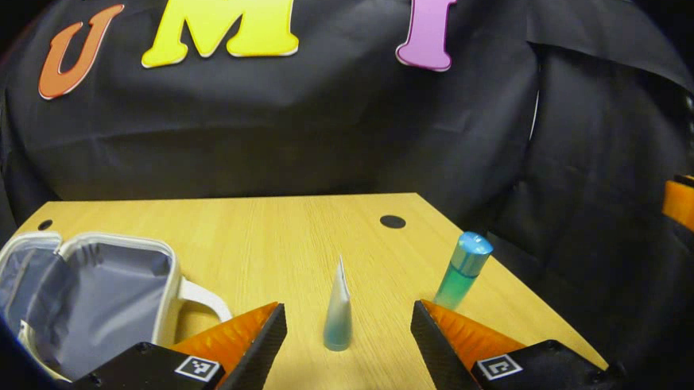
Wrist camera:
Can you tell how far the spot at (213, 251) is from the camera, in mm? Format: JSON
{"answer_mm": 347}
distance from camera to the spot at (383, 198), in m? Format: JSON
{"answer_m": 0.586}
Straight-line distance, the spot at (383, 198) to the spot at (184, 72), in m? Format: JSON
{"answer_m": 0.551}
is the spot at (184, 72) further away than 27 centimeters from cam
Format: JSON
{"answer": true}
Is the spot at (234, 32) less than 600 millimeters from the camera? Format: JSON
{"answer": true}
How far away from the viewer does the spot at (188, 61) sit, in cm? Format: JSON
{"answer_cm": 36.9}
